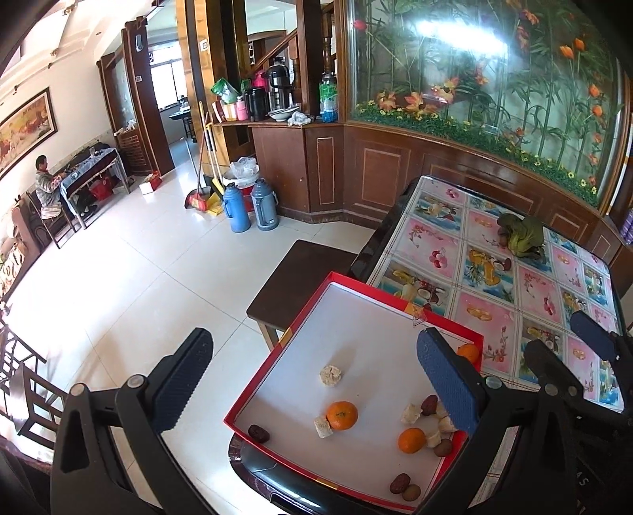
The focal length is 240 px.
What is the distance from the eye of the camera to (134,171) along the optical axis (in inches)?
117.55

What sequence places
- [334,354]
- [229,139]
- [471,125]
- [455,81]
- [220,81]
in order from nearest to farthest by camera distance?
[334,354], [455,81], [471,125], [220,81], [229,139]

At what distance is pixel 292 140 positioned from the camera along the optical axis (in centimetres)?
134.5

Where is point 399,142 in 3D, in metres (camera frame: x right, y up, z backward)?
(0.479, 0.668, -1.195)

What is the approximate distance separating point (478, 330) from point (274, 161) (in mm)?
1538

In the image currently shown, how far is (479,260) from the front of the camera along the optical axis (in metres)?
0.43

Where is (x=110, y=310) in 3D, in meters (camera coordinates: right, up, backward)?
(-1.413, -0.344, -1.227)

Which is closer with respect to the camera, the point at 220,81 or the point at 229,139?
the point at 220,81

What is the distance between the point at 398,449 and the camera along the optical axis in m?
0.21

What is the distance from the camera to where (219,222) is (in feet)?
6.01

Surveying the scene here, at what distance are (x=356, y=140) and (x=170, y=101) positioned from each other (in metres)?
4.73

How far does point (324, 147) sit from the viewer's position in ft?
4.50

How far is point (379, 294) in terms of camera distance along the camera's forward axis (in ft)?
1.14

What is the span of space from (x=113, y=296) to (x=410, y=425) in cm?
192.0

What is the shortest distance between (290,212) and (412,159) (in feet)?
3.06

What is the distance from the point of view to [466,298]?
0.37 m

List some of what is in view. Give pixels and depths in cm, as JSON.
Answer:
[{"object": "red tray", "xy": [348, 283], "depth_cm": 36.6}]

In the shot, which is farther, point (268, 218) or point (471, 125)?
point (268, 218)
